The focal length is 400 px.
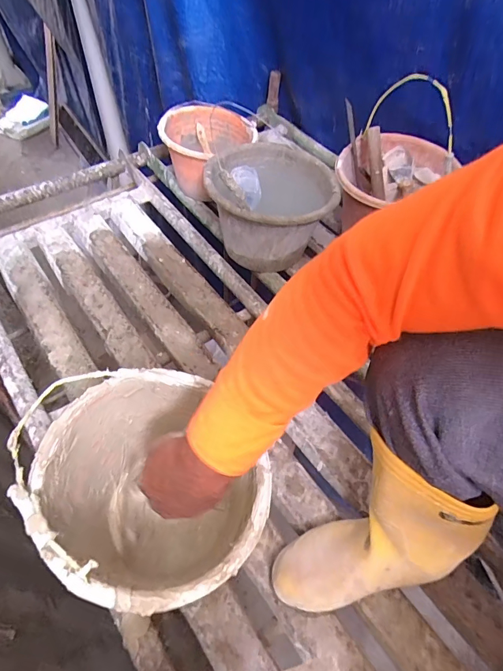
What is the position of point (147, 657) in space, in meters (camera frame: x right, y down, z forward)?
(-0.138, 0.427, 0.532)

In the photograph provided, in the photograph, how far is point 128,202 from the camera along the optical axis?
106.6cm

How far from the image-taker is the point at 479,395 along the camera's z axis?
0.868ft

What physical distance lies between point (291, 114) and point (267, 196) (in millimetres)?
568

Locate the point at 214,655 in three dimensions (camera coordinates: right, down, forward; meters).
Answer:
(-0.050, 0.427, 0.535)

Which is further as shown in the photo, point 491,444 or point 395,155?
point 395,155

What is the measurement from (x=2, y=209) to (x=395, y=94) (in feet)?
3.331

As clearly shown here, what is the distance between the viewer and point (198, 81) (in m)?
1.499

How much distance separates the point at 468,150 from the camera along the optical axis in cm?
92.2

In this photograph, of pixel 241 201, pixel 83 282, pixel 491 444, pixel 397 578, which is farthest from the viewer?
pixel 83 282

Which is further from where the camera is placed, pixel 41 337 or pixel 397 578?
pixel 41 337

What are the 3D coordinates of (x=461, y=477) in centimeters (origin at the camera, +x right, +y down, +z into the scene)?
(16.4, 11.0, 31.2)

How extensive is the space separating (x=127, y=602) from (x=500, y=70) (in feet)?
3.456

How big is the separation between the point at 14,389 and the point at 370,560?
0.660m

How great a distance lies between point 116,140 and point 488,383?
2.557 m

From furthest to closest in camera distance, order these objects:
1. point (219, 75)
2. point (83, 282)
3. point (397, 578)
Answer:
point (219, 75)
point (83, 282)
point (397, 578)

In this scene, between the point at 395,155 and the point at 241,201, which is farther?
the point at 395,155

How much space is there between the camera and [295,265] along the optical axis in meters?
0.967

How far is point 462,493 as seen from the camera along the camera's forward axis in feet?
1.059

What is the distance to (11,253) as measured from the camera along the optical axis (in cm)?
94.0

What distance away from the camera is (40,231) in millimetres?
987

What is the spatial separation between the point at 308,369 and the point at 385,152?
0.831 metres

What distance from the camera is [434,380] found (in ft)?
0.912
